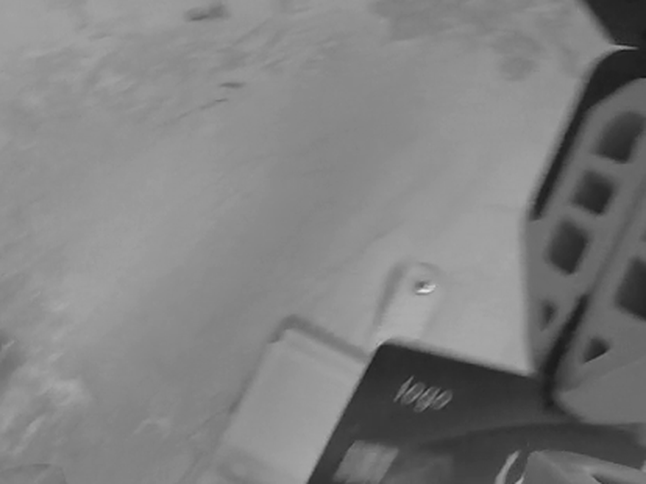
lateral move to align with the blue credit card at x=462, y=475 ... right 3.6 cm
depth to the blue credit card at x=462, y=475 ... 12.6 cm
